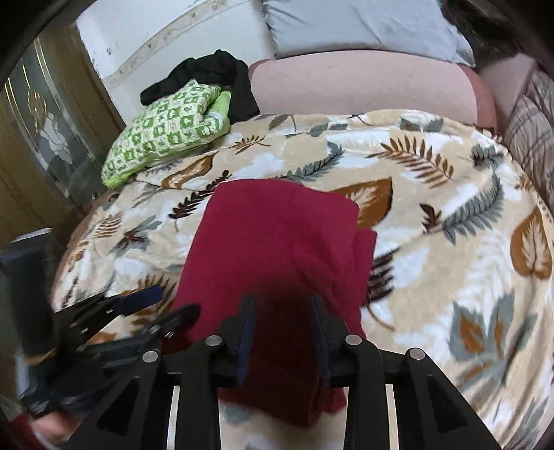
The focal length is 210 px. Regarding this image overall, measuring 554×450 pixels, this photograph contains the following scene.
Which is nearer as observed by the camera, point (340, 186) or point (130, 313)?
point (130, 313)

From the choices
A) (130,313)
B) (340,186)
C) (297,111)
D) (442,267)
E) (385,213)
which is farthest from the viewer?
(297,111)

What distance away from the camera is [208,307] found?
0.580 feet

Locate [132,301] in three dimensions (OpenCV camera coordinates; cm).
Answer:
(-13.9, 5.3, 16.6)

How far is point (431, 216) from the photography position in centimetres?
22.9

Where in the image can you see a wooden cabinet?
(37, 145)

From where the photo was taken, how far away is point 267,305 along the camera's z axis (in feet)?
0.53

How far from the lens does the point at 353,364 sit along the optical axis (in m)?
0.07

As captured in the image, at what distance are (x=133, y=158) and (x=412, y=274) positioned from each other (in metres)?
0.74

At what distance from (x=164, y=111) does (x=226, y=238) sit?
0.51m

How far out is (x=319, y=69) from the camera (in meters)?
0.40

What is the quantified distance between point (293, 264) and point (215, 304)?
77mm

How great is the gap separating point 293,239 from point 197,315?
0.11m

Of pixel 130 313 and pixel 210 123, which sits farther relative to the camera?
pixel 210 123

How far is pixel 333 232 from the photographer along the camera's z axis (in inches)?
7.52

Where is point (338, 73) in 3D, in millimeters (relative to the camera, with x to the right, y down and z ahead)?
(149, -430, 389)

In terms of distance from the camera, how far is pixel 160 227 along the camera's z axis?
375mm

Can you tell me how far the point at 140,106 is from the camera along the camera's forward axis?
83.1 centimetres
